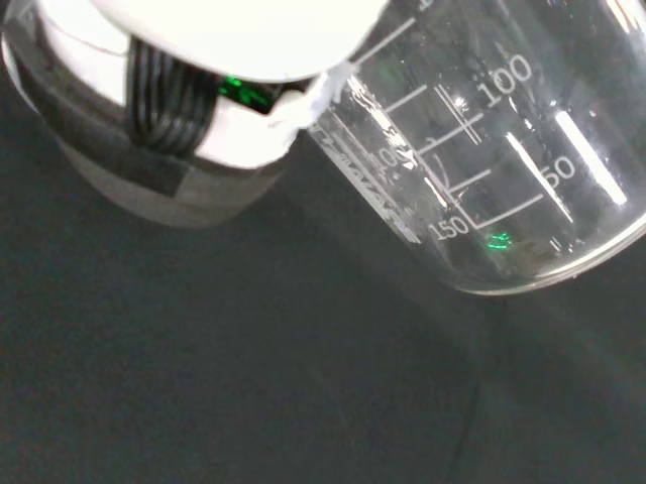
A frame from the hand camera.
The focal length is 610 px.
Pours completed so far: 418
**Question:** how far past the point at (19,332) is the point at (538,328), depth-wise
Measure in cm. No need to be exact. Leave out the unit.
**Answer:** 16

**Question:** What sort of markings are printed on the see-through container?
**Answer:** It has white graduation lines with numbers and some lettering.

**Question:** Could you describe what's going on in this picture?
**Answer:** A clear container with white printed markings is tilted at the upper right, beside a white and black device that looks like part of a gripper. Small green glints show on both of them. The rest of the view is a plain, dark surface.

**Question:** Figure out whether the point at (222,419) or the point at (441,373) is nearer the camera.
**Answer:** point at (222,419)

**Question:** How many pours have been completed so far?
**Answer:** 418 pours

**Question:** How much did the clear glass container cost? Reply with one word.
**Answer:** Unknown

